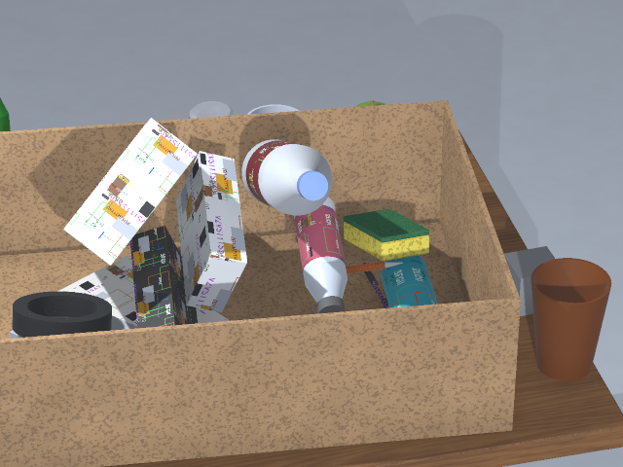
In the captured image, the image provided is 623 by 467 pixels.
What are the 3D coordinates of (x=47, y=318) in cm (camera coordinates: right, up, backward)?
(-27.7, -8.9, -225.7)

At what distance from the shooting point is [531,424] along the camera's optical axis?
228.4 cm

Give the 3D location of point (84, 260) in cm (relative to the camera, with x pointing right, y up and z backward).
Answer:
(-26.7, -3.1, -253.2)

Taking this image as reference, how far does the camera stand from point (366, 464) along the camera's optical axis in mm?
2231

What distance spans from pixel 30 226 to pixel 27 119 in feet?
6.17

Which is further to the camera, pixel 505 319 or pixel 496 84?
pixel 496 84

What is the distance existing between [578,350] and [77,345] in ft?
1.81

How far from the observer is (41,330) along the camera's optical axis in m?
2.25

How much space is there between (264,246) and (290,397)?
378 mm

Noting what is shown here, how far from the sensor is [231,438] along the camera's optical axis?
7.319 ft

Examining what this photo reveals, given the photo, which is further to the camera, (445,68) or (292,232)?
(445,68)

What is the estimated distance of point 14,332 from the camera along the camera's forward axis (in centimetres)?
231.7

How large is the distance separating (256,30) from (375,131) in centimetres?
219.6

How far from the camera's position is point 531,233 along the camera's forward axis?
4027mm

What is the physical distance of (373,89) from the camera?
14.652 feet

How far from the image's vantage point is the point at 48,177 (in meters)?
2.49
